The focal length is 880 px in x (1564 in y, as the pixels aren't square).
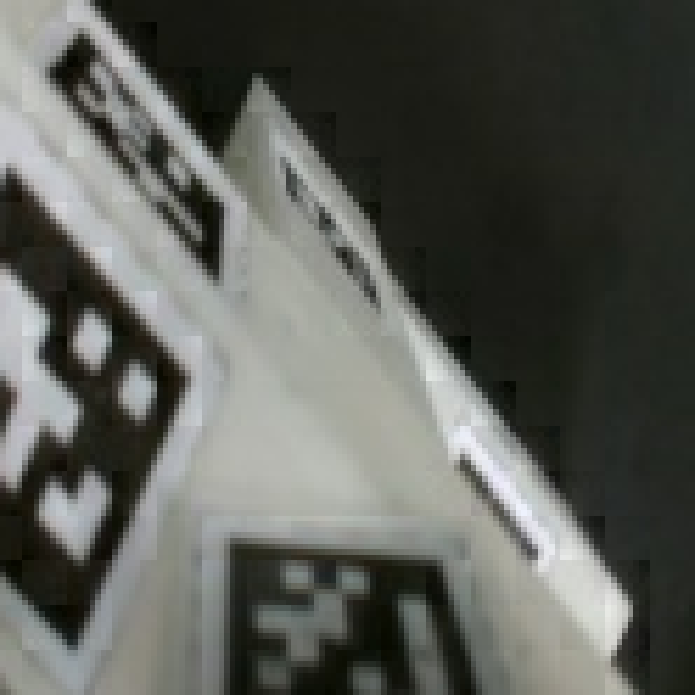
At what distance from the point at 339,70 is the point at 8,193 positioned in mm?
106

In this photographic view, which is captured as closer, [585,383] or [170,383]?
[170,383]

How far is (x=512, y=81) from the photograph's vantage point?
185 mm

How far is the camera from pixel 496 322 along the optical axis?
0.632 ft

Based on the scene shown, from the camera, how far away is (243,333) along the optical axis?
84mm

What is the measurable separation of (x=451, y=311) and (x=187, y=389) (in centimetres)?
11.4

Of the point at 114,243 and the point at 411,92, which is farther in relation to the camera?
the point at 411,92

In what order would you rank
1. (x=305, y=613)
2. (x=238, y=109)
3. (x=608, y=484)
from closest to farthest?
(x=305, y=613)
(x=238, y=109)
(x=608, y=484)

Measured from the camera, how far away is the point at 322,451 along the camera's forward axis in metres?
0.086

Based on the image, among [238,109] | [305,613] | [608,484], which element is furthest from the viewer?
[608,484]

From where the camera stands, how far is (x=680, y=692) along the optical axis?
0.703ft

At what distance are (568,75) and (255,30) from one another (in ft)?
0.214

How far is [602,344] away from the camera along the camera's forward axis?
19.7cm

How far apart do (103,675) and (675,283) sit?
14.8 cm

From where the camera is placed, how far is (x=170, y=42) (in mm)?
174

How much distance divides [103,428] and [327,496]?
22 mm

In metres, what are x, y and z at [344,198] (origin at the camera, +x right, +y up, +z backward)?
(-0.001, 0.016, -0.168)

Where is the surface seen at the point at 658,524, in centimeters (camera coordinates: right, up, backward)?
(7.0, -2.3, -20.6)

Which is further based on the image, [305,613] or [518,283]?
[518,283]

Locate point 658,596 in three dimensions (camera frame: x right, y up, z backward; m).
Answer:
(0.071, -0.032, -0.209)

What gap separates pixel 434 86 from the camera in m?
0.183

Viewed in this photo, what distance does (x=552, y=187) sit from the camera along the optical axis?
190mm
